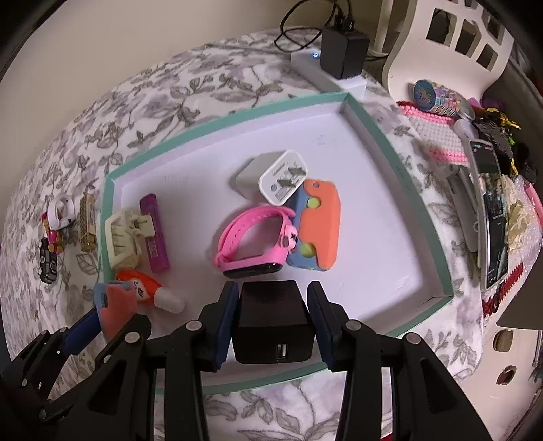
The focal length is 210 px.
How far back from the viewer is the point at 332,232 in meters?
0.15

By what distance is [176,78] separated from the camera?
10.22 inches

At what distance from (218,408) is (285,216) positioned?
0.594 feet

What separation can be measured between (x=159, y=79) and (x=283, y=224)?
0.37 meters

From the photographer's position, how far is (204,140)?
19.6 cm

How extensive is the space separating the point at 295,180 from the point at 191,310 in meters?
0.14

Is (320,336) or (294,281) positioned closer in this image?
(320,336)

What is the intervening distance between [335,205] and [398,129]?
15.8 cm

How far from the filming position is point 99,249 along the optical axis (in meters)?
0.19

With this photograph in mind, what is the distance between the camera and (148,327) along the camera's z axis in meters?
0.11

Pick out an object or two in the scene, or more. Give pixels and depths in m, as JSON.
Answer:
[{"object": "pink watch", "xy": [255, 241], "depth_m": 0.173}, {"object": "white plug adapter", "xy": [272, 176], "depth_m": 0.140}, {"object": "black USB charger", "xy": [272, 326], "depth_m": 0.088}]

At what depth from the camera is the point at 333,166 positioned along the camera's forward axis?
186mm

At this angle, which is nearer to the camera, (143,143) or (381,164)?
(381,164)

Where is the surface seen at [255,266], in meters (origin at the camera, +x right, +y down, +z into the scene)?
(-0.010, 0.022, 0.135)

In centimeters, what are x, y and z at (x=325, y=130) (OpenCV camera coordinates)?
(5.9, -11.0, 19.9)

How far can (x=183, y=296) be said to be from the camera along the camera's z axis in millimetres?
165

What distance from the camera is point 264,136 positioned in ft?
0.66

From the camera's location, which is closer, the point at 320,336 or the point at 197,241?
the point at 320,336
